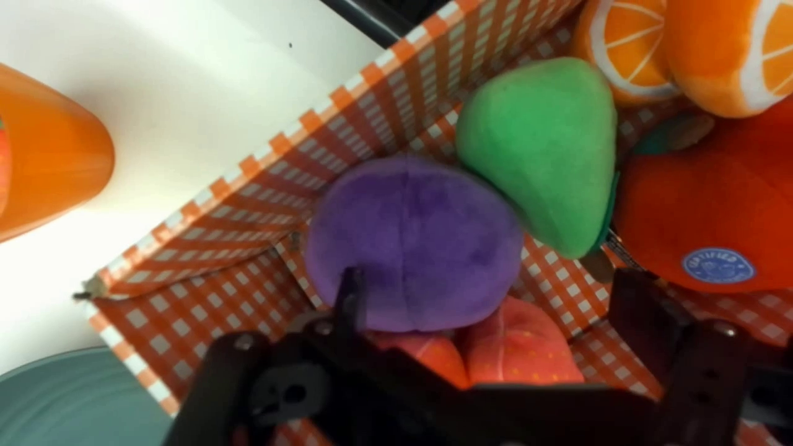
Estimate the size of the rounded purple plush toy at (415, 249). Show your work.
True size ≈ 8.1 cm
Edges: (312, 219), (515, 278)
Apparent size = √((515 - 312)² + (278 - 219)²) = 211 px
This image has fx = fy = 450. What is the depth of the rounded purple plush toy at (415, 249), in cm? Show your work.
Depth = focal length × true size / apparent size = 450 × 8.1 / 211 = 17.3 cm
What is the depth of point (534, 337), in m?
0.19
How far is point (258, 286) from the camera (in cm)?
19.8
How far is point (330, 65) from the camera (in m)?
0.22
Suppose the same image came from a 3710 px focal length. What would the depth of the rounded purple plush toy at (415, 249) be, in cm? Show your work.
Depth = focal length × true size / apparent size = 3710 × 8.1 / 211 = 142.4 cm
